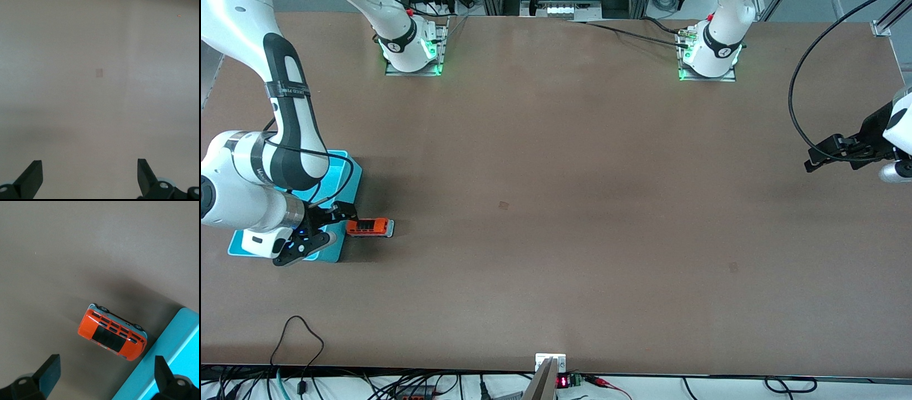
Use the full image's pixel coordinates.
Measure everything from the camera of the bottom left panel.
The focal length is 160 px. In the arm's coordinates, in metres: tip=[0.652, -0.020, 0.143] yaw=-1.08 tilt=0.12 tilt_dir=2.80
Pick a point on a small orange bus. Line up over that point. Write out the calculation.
Small orange bus: at (112, 338)
Where the gripper would land: (117, 325)
Error right in the image ≈ -0.007 m
Error up in the image ≈ -0.018 m
Image right, in the arm's axes = (cos(yaw), sin(yaw)) = (cos(-1.08), sin(-1.08)) = (0.471, -0.882)
Image up, in the arm's axes = (-sin(yaw), cos(yaw)) = (0.882, 0.471)
Move = error right × image right + error up × image up = -0.007 × (0.471, -0.882) + (-0.018) × (0.882, 0.471) = (-0.019, -0.002) m
Goal = tip + move = (0.652, -0.020) + (-0.019, -0.002) = (0.633, -0.022) m
Length of the move = √((-0.019)² + (-0.002)²) = 0.019 m
Lined up to begin with (within 0.02 m)? 0.019 < 0.02, so yes
